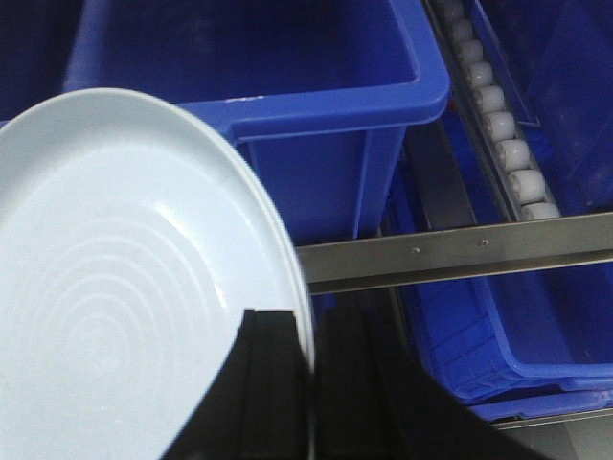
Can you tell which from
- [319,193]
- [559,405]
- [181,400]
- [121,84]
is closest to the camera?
[181,400]

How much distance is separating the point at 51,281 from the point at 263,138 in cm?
12.5

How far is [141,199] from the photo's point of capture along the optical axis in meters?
0.158

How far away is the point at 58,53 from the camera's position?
1.663ft

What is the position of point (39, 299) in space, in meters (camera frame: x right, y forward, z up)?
(-0.093, 0.167, -0.030)

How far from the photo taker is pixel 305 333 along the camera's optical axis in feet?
0.350

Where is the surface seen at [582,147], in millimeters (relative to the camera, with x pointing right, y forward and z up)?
(227, 395, 56)

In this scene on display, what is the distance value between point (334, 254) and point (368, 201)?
0.214ft

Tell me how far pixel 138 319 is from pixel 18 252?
5.7 centimetres

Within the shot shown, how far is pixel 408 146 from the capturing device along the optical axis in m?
0.427

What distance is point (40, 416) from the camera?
0.160 m

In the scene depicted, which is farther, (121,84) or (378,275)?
(121,84)

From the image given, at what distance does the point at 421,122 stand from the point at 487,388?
1.693 ft

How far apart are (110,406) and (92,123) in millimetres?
92

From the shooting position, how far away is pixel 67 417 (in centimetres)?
15.8

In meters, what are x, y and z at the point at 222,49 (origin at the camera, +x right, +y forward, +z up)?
(-0.095, 0.539, 0.187)

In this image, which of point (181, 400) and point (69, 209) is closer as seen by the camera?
point (181, 400)

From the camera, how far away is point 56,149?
0.165 meters

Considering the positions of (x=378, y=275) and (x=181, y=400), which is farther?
(x=378, y=275)

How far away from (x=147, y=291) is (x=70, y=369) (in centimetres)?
4.0

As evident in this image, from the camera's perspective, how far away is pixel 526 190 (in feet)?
1.428

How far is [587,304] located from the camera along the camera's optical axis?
822mm

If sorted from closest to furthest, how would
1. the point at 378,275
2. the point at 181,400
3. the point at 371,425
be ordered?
the point at 371,425, the point at 181,400, the point at 378,275
